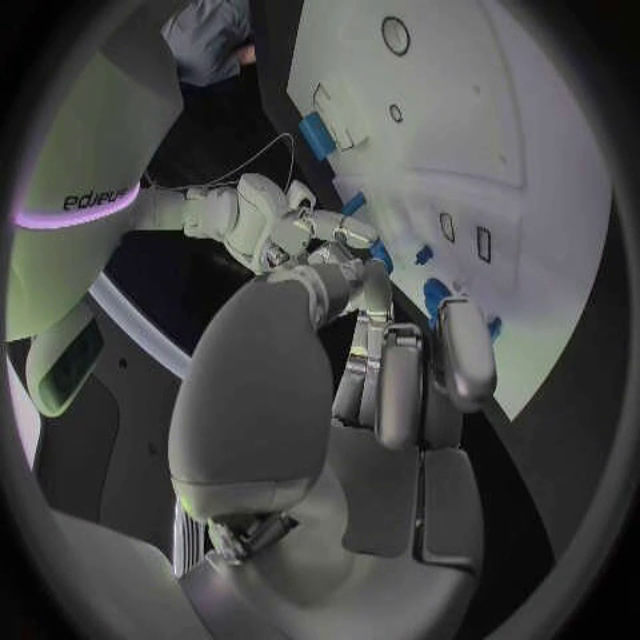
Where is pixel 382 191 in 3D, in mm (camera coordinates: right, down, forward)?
(76, -131, 198)

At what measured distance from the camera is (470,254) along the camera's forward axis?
0.112 m

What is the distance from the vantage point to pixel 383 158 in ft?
0.499

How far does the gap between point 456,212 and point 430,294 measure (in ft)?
0.384

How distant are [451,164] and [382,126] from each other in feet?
0.245

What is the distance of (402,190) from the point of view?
159mm

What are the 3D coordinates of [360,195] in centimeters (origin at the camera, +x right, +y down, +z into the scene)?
(5.7, -14.6, 23.5)

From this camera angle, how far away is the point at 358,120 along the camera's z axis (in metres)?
0.142

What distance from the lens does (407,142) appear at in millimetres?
106

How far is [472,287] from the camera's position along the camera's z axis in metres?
0.134

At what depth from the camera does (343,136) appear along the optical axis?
0.522 feet

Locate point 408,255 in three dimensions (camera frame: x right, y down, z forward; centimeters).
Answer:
(12.7, -7.6, 23.8)

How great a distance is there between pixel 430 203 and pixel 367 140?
0.302 feet

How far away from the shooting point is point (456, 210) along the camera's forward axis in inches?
4.04

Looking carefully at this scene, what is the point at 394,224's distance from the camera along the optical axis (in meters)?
0.223

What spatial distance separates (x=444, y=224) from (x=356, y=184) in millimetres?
171
